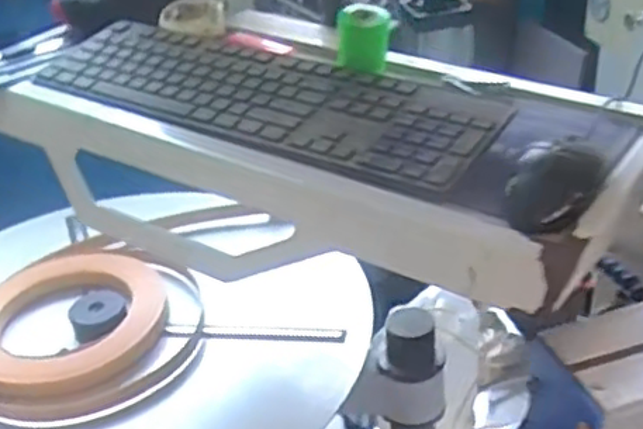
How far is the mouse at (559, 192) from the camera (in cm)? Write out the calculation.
Opposite edges: (504, 188), (600, 188)
Actual size ≈ 6.8 cm
Size in pixels = 600 - 504 = 96 px
Focal length ≈ 840 px
Distance = focal length × actual size / size in pixels = 840 × 6.8 / 96 = 59.5 cm
